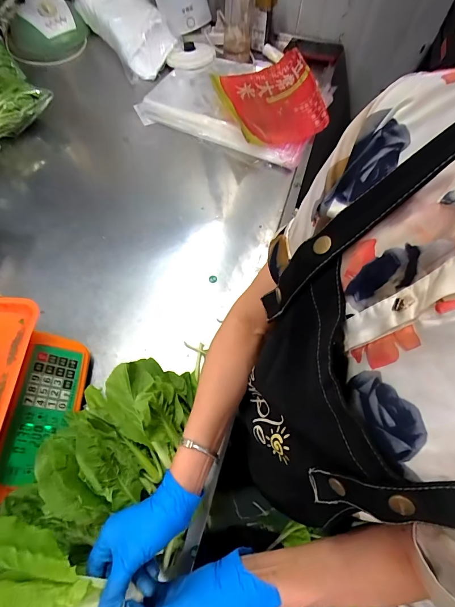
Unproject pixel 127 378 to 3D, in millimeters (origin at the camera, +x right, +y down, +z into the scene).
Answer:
(-142, 107, 470)

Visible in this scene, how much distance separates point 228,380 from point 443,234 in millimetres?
291

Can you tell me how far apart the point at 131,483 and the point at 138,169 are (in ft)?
2.640

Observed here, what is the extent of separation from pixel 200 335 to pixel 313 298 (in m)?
0.363

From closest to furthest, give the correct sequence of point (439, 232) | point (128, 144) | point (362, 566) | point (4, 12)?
point (439, 232) → point (362, 566) → point (128, 144) → point (4, 12)

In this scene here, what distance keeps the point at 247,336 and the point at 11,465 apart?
1.191 feet

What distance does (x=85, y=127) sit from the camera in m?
1.054

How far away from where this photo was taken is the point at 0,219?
76.1 cm

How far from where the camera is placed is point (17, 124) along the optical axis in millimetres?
848

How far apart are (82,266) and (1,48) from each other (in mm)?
871

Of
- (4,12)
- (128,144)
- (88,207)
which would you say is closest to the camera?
(88,207)

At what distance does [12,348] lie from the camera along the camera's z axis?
1.563 ft

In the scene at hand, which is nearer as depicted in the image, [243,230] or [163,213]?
[243,230]

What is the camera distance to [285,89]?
34.22 inches

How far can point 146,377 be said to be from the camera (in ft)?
1.618

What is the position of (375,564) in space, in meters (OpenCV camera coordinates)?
(0.152, 0.269, 0.341)

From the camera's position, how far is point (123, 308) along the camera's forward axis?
2.095 ft

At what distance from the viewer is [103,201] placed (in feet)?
2.569

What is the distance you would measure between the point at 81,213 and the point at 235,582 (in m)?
0.729

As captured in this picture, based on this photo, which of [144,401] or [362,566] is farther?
[144,401]

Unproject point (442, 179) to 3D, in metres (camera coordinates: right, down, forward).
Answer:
(0.131, -0.076, 0.202)

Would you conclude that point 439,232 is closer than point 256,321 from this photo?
Yes

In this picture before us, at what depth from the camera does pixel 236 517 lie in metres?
1.187
